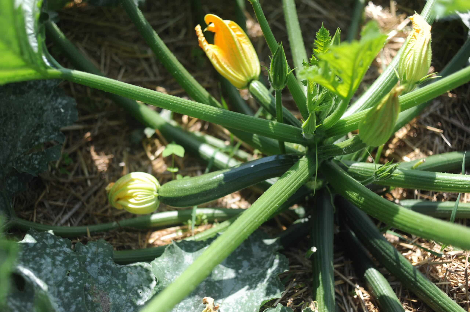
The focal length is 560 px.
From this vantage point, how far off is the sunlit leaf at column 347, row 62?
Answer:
About 45.1 centimetres.
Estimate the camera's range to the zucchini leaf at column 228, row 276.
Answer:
About 59.7 centimetres.
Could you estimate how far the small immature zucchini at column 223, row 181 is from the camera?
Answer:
About 59.9 centimetres.
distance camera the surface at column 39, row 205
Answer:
About 69.8 centimetres.
